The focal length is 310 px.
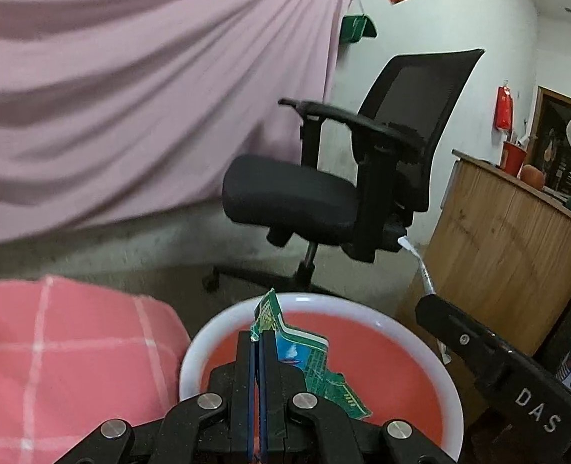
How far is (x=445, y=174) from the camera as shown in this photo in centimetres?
196.2

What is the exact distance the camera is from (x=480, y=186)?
59.8 centimetres

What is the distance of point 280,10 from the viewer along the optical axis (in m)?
0.876

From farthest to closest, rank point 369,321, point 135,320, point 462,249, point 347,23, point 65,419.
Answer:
point 347,23
point 462,249
point 369,321
point 135,320
point 65,419

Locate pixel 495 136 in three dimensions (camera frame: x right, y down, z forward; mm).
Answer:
(1884, -885, 2176)

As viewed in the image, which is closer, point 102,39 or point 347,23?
point 102,39

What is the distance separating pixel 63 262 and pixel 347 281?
1193 millimetres

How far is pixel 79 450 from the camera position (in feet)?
0.146

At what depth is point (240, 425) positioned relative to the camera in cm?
6.8

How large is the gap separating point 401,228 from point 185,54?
79.9 centimetres

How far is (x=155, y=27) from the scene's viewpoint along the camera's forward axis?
28.17 inches

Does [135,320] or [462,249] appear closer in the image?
[135,320]

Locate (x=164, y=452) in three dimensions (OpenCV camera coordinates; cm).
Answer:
(-2.6, 4.8, 5.1)

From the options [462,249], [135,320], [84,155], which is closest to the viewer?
[135,320]

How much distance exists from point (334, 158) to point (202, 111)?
25.29 inches

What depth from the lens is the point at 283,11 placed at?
88.0 cm

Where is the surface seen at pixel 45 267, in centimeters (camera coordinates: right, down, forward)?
(-87.7, 11.0, 87.2)

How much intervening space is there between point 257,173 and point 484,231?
568mm

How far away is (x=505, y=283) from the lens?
0.552 metres

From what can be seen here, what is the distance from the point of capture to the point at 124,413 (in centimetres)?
15.8

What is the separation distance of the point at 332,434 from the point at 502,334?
0.712 m

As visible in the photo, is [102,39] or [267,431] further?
[102,39]

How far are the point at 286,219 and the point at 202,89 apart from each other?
0.576 metres
